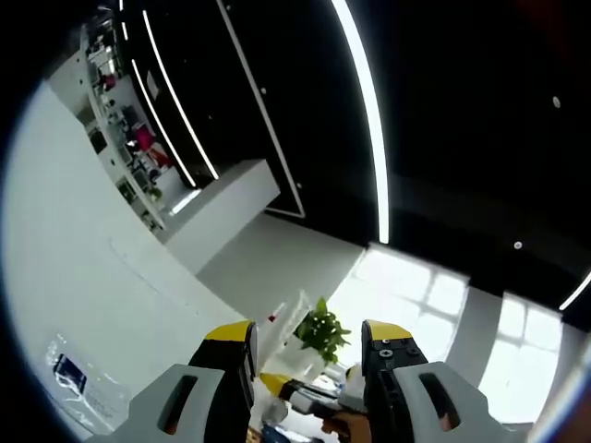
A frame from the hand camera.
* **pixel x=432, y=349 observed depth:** 1.65 metres
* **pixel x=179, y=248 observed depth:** 2.29 metres
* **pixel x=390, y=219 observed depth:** 2.24 metres
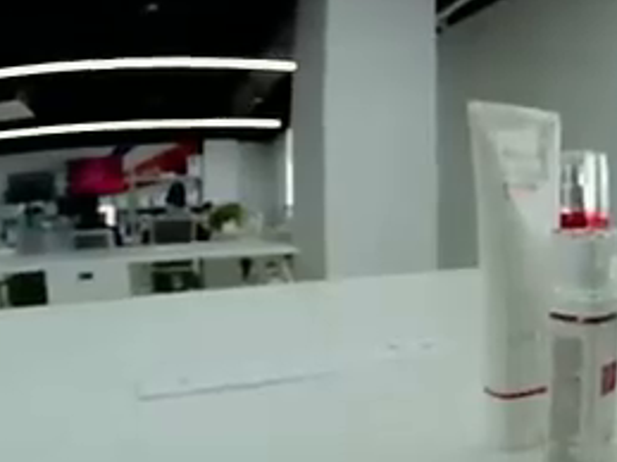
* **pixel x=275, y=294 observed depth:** 0.82 metres
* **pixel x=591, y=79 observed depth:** 2.41 metres
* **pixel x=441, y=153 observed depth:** 3.65 metres
